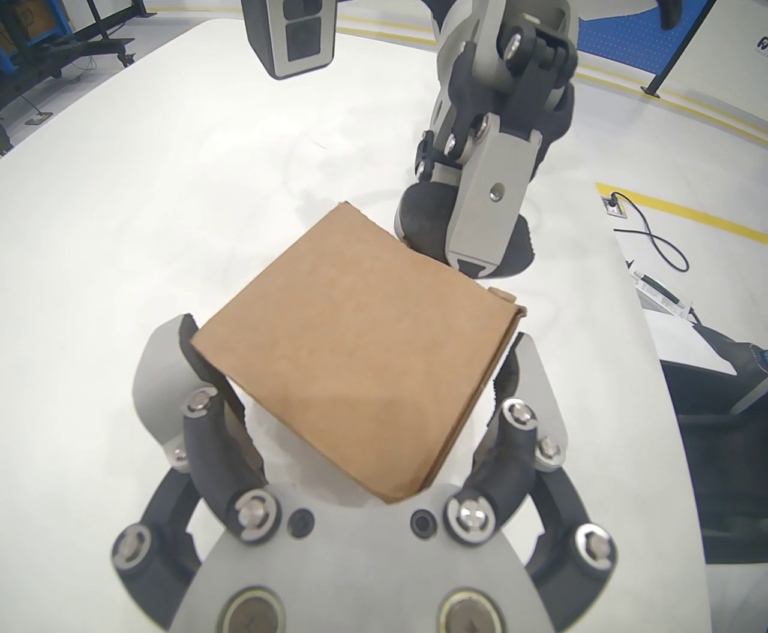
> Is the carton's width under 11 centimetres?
Yes
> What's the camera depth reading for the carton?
8.7 centimetres
